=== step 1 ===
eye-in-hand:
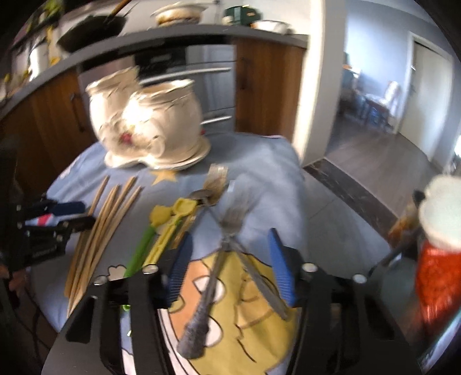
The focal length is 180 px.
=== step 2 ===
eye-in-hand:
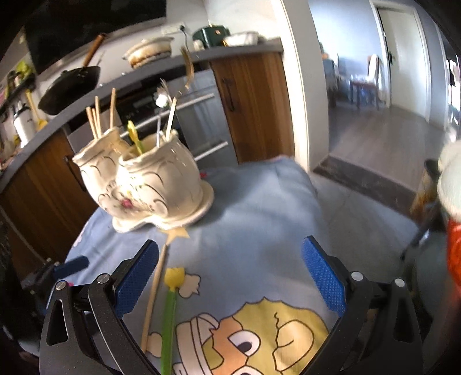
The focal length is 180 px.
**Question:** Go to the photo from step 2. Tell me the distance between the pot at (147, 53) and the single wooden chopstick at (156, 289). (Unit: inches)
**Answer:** 34.7 in

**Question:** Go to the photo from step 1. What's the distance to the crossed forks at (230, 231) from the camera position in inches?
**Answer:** 6.8 in

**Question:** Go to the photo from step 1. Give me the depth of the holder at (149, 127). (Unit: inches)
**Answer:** 7.1 in

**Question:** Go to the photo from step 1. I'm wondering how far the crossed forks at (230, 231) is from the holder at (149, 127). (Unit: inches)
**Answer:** 5.8 in

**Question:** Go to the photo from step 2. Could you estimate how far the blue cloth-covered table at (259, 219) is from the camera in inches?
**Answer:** 8.4 in

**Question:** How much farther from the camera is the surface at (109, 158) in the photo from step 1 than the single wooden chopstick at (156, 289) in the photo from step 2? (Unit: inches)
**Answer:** 3.1 in

